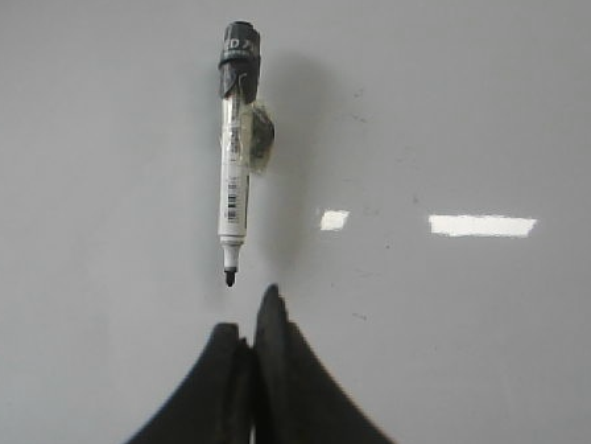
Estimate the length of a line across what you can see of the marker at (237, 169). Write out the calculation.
Actual size: about 12.7 cm
Opposite edges: (237, 267), (239, 21)
Size in pixels = sqrt((239 - 237)^2 + (267 - 21)^2) = 246 px
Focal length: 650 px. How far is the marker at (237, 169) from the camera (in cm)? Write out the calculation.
Distance = focal length * actual size / size in pixels = 650 * 12.7 / 246 = 33.6 cm
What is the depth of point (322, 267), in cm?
35.5
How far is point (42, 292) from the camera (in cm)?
36.3
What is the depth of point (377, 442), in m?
0.08
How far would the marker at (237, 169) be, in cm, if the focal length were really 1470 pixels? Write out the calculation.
Distance = focal length * actual size / size in pixels = 1470 * 12.7 / 246 = 75.9 cm
